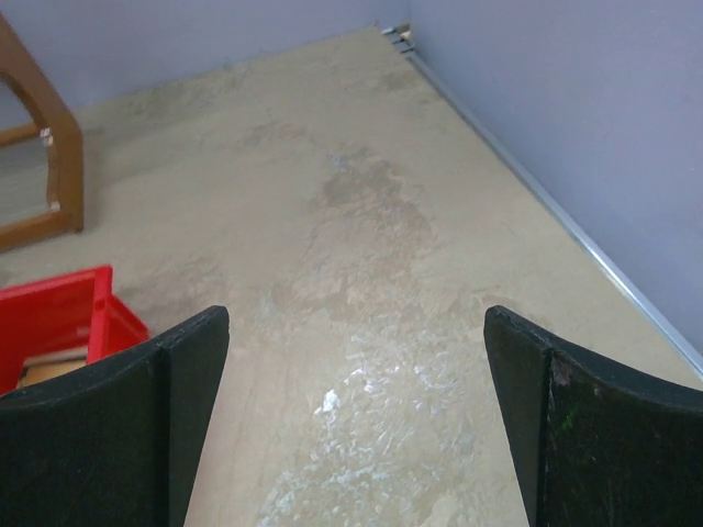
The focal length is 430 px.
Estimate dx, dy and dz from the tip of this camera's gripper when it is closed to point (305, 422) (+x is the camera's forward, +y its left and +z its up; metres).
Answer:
(0.154, 0.036, -0.092)

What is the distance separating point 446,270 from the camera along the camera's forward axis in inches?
14.62

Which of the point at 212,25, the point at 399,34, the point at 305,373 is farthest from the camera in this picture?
the point at 399,34

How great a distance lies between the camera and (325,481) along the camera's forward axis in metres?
0.281

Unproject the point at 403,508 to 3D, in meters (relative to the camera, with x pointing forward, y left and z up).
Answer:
(0.269, -0.028, -0.151)

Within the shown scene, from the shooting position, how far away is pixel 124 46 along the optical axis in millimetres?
534

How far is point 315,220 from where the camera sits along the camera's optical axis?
414mm

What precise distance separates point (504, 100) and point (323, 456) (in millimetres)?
410

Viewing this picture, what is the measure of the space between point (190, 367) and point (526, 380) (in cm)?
9.0

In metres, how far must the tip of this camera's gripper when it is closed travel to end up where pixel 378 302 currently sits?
0.208

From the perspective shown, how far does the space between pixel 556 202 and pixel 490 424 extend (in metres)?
0.240

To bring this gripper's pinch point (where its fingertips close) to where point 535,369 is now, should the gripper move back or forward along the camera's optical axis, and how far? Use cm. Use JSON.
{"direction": "back", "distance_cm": 4.2}

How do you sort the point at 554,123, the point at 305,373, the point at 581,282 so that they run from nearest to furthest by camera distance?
the point at 305,373, the point at 581,282, the point at 554,123

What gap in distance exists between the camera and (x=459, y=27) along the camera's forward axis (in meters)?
0.514

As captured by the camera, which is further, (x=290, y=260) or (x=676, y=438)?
(x=290, y=260)

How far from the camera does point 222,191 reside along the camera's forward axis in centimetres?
44.7

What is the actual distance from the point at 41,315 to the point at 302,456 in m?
0.216

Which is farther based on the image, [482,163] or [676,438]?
[482,163]

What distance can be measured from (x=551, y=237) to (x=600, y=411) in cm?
33.6

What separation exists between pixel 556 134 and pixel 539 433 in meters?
0.387

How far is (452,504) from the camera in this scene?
269 mm

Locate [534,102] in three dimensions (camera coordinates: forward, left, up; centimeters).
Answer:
(43.3, -17.8, 16.9)

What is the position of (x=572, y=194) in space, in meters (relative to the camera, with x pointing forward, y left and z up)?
(0.424, -0.212, 0.074)

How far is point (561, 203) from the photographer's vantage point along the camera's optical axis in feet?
1.459

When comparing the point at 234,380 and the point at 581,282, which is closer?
the point at 234,380

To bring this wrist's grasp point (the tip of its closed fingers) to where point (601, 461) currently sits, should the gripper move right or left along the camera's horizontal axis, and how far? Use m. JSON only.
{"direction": "right", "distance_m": 0.046}

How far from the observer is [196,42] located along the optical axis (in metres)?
0.560
